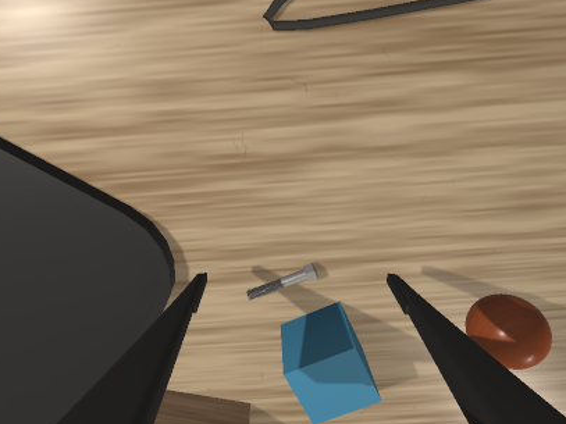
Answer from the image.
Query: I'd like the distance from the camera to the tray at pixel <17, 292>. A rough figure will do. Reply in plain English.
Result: The tray at pixel <17, 292> sits 20 cm from the camera.
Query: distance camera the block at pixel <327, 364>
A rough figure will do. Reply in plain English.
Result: The block at pixel <327, 364> sits 18 cm from the camera.
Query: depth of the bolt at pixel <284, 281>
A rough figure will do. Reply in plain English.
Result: In camera coordinates, the bolt at pixel <284, 281> has a depth of 20 cm.
